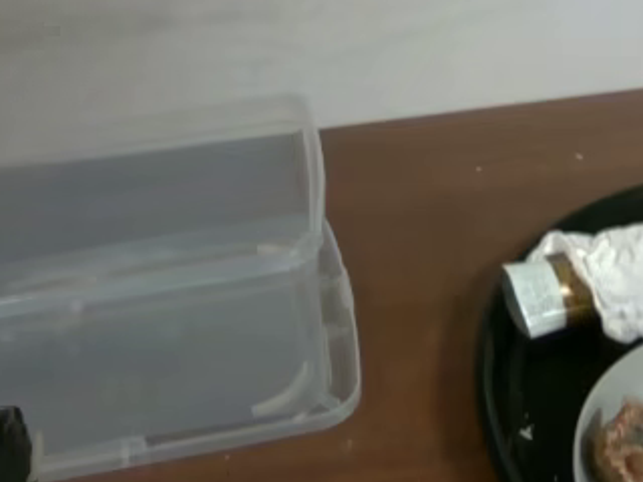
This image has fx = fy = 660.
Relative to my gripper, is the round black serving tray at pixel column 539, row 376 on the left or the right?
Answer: right
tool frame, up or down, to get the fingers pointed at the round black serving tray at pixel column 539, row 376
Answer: down
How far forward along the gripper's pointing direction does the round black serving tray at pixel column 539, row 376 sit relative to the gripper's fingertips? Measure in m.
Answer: 0.183 m
